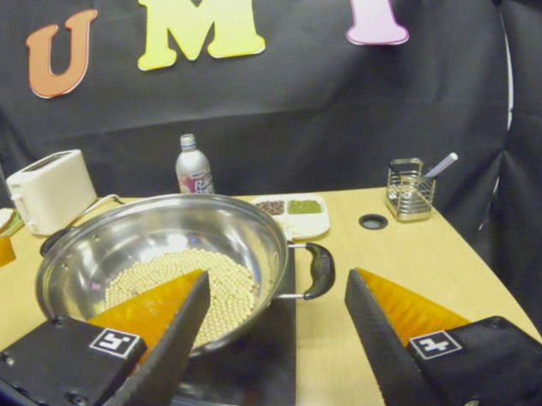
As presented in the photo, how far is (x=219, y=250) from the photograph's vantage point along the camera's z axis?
0.350 m

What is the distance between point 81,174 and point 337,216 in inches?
25.32

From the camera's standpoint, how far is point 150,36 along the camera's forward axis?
1.949 ft

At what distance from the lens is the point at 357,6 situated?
1.670ft

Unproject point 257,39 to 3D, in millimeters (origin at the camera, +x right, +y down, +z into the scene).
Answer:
(-38, -473, 597)

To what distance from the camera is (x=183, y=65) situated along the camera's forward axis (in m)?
0.635

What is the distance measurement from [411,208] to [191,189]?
0.403 meters

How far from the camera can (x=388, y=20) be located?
1.681ft

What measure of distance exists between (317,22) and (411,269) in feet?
2.189

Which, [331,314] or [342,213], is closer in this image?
[331,314]

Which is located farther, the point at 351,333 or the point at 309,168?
the point at 309,168

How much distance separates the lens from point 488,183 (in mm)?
686

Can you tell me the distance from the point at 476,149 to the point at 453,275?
54.9 cm

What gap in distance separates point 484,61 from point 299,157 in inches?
25.56

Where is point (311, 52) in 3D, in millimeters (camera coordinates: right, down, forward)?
(102, -426, 597)

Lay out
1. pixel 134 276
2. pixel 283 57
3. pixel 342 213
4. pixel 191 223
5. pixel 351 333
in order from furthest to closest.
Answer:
pixel 283 57 > pixel 342 213 > pixel 191 223 > pixel 134 276 > pixel 351 333

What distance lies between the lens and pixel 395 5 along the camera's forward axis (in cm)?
48.6

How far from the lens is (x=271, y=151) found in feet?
2.390

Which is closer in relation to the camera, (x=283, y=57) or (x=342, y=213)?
(x=342, y=213)

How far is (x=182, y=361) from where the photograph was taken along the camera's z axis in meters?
0.093

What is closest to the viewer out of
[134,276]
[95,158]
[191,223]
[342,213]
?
[134,276]

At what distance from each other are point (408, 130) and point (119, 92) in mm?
833

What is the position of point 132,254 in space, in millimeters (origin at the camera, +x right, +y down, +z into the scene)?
(-189, 86, 343)
